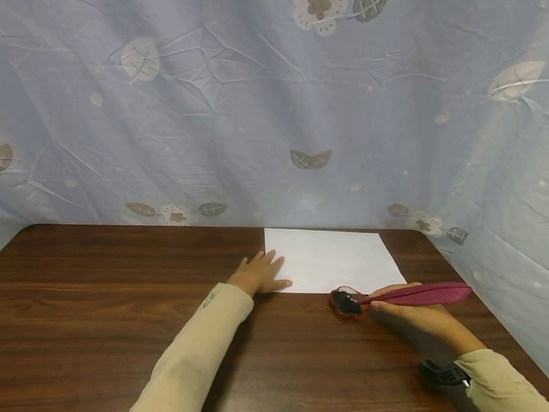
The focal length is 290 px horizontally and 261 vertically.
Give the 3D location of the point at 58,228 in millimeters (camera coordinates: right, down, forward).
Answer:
(-516, 61, 648)

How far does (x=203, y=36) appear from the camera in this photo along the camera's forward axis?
1.383 ft

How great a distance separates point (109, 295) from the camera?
0.51 meters

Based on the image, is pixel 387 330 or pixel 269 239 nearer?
pixel 387 330

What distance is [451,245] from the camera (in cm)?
72.0

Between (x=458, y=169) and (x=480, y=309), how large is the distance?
316 millimetres

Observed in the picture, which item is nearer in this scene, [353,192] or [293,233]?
[353,192]

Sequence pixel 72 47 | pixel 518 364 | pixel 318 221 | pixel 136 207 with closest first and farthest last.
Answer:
pixel 72 47 → pixel 518 364 → pixel 136 207 → pixel 318 221

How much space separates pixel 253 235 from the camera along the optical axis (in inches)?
27.84

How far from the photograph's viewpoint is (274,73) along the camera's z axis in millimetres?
462

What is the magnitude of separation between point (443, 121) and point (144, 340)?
67.3 centimetres

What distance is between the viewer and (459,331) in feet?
1.44

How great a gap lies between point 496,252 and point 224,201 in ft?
1.80

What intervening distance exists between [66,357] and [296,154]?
1.790ft

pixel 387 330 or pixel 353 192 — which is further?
pixel 353 192

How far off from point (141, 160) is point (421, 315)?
0.58 m

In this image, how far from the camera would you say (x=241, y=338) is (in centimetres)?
48.2

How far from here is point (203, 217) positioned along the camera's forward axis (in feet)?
2.28

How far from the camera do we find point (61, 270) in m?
0.55

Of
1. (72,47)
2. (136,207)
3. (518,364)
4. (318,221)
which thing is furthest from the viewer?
(318,221)

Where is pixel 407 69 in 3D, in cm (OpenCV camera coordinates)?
(22.3, -25.6, 50.0)

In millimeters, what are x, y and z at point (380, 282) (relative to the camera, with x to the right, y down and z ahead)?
(221, 179, 626)

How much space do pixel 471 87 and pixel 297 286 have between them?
1.612ft
